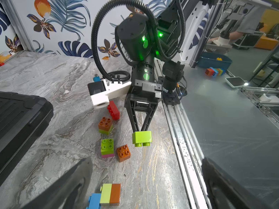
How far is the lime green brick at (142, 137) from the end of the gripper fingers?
About 14.0 cm

